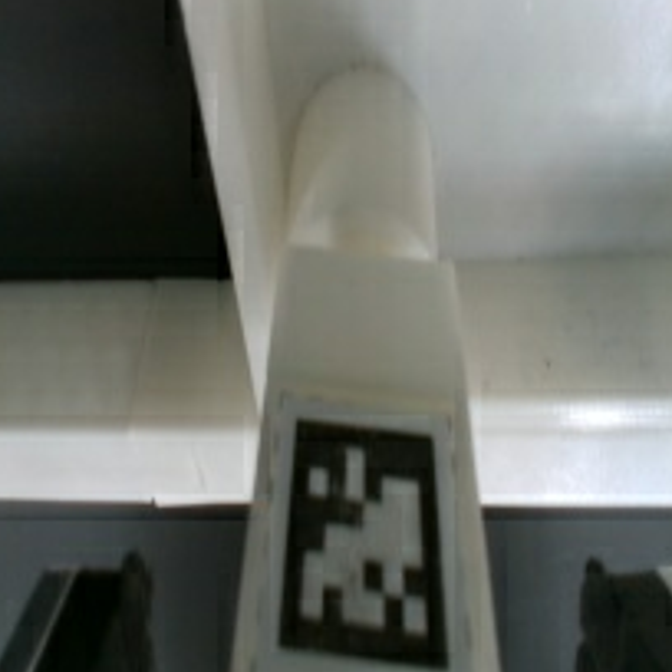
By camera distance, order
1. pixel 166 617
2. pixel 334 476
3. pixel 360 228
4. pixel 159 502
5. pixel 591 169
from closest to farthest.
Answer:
pixel 334 476, pixel 360 228, pixel 591 169, pixel 159 502, pixel 166 617

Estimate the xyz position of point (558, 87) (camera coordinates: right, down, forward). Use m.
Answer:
(0.047, -0.030, 0.112)

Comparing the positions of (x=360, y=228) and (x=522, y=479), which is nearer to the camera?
(x=360, y=228)

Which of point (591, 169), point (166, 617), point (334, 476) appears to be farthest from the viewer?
point (166, 617)

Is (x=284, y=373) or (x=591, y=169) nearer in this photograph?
(x=284, y=373)

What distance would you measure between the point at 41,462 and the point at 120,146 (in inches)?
2.13

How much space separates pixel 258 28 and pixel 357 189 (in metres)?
0.027

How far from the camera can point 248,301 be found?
0.347 ft

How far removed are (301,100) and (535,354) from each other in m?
0.064

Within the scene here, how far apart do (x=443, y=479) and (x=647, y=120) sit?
0.078 metres

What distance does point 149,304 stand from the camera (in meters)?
0.149

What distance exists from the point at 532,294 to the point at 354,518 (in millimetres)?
79

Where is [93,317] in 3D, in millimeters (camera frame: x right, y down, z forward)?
(-69, -3, 149)

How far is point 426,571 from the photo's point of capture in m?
0.066

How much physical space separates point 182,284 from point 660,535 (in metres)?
0.187

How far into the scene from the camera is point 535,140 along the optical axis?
0.118 m

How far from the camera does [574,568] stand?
0.722 feet

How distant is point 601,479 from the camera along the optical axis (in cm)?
13.1

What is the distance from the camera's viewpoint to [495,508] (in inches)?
7.96

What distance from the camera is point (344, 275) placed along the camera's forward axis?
8.9cm

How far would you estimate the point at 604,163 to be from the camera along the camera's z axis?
0.395 feet

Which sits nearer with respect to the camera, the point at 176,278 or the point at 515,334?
the point at 515,334

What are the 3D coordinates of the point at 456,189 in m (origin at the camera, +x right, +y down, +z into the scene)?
(0.029, -0.020, 0.126)
